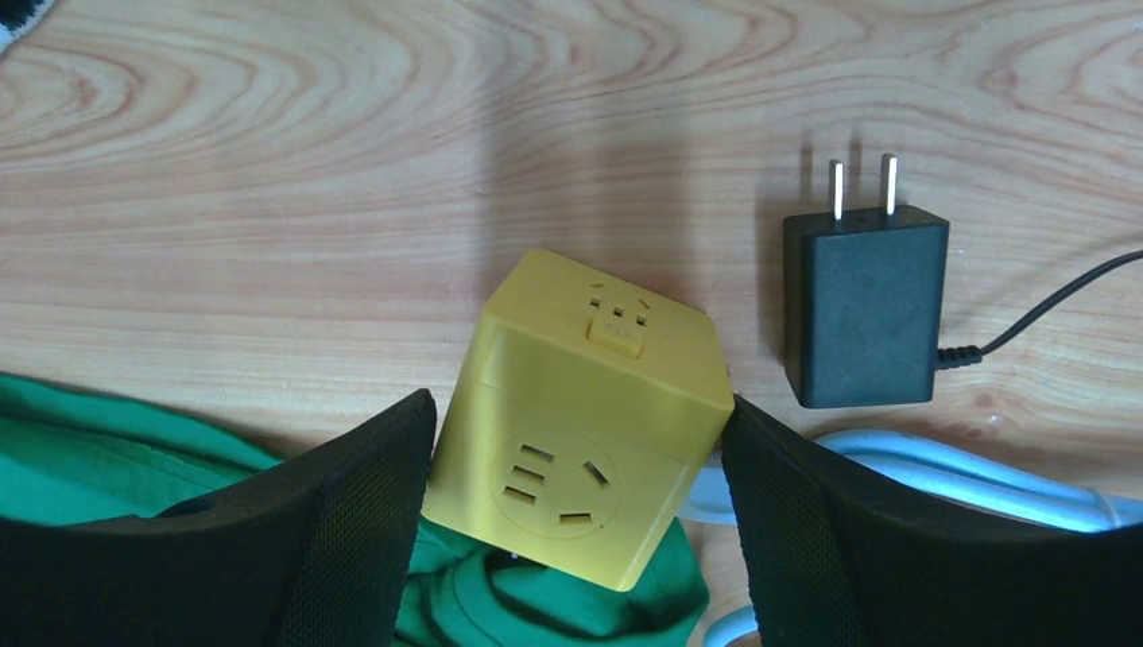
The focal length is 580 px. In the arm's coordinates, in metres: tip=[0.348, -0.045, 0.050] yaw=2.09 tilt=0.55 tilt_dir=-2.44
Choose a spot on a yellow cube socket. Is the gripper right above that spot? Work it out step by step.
Yellow cube socket: pixel (582, 419)
Going straight down, the gripper lands at: (579, 401)
Offset right in the picture ≈ 0.003 m
Offset up in the picture ≈ 0.007 m (as if seen from straight overhead; perspective puts the point's pixel below the landing spot)
Picture right, in the arm's axes = (cos(yaw), sin(yaw)) = (cos(2.09), sin(2.09)) = (-0.496, 0.868)
Picture up, in the arm's axes = (-sin(yaw), cos(yaw)) = (-0.868, -0.496)
Move = offset right × picture right + offset up × picture up = 0.003 × (-0.496, 0.868) + 0.007 × (-0.868, -0.496) = (-0.008, -0.001) m
New position = tip + move = (0.348, -0.045) + (-0.008, -0.001) = (0.340, -0.046) m
Distance to move = √((-0.008)² + (-0.001)²) = 0.008 m
Lined up (within 0.02 m)? 0.008 < 0.02, so yes
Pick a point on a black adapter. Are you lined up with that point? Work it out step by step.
Black adapter: pixel (863, 307)
Going straight down, the gripper lands at: (579, 401)
Offset right in the picture ≈ 0.069 m
Offset up in the picture ≈ 0.025 m
Picture right, in the arm's axes = (cos(yaw), sin(yaw)) = (cos(2.09), sin(2.09)) = (-0.496, 0.868)
Picture up, in the arm's axes = (-sin(yaw), cos(yaw)) = (-0.868, -0.496)
Move = offset right × picture right + offset up × picture up = 0.069 × (-0.496, 0.868) + 0.025 × (-0.868, -0.496) = (-0.056, 0.047) m
New position = tip + move = (0.348, -0.045) + (-0.056, 0.047) = (0.292, 0.002) m
Distance to move = √((-0.056)² + 0.047²) = 0.073 m
Lined up (within 0.02 m)? 0.073 ≥ 0.02, so no
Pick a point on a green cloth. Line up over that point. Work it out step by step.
Green cloth: pixel (82, 446)
Going straight down, the gripper lands at: (579, 401)
Offset right in the picture ≈ -0.188 m
Offset up in the picture ≈ -0.047 m
Picture right, in the arm's axes = (cos(yaw), sin(yaw)) = (cos(2.09), sin(2.09)) = (-0.496, 0.868)
Picture up, in the arm's axes = (-sin(yaw), cos(yaw)) = (-0.868, -0.496)
Move = offset right × picture right + offset up × picture up = -0.188 × (-0.496, 0.868) + (-0.047) × (-0.868, -0.496) = (0.134, -0.140) m
New position = tip + move = (0.348, -0.045) + (0.134, -0.140) = (0.482, -0.185) m
Distance to move = √(0.134² + (-0.140)²) = 0.194 m
Lined up before moving (within 0.02 m)? 0.194 ≥ 0.02, so no
